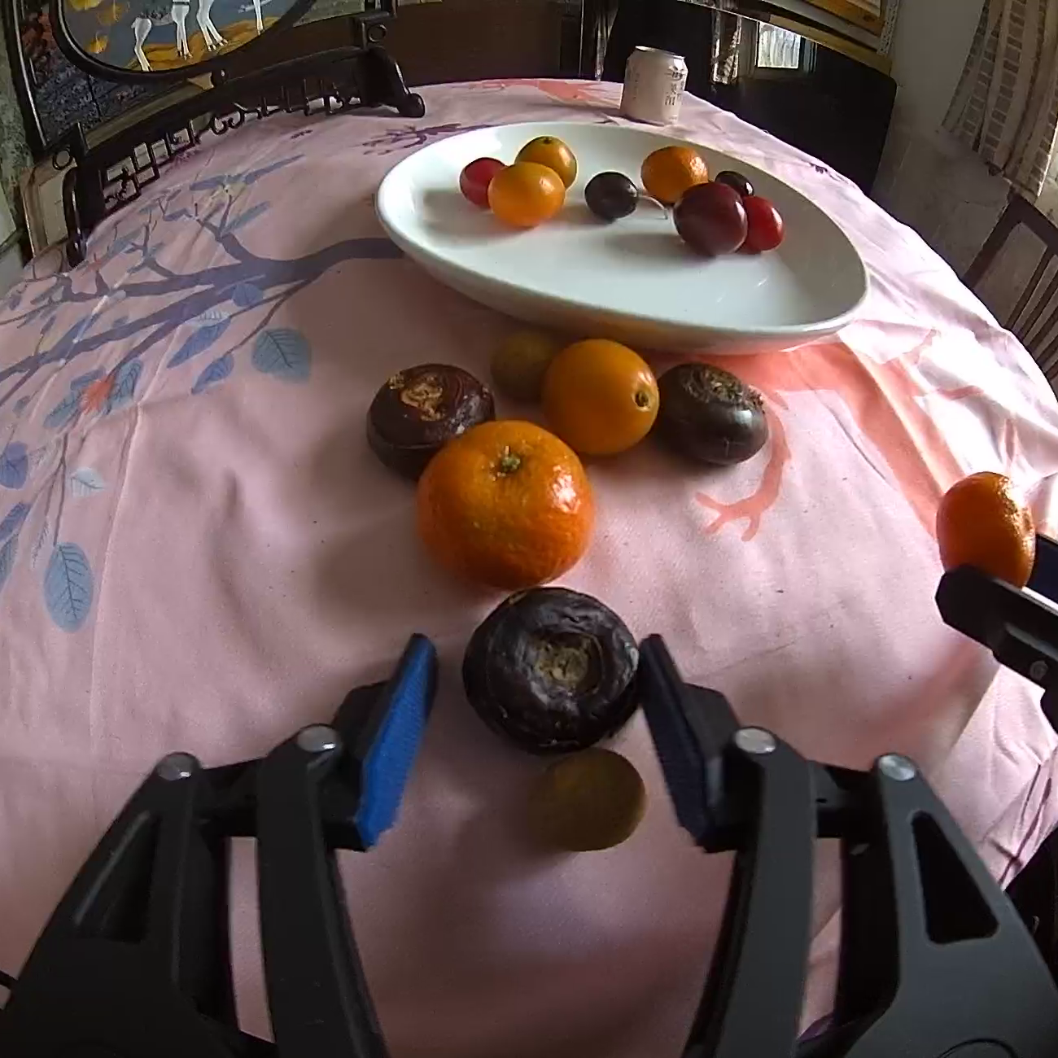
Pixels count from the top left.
If I drew a straight line from the dark fruit at pixel (549, 666) to the pink patterned cloth at pixel (151, 541), how long would it be?
A: 14 cm
B: 23 cm
Answer:
A
The dark fruit at pixel (549, 666) less wide than 7 cm?
A: Yes
B: No
Answer:
A
In this image, which is closer: the pink patterned cloth or the dark fruit at pixel (549, 666)?
A: the pink patterned cloth
B: the dark fruit
Answer:
B
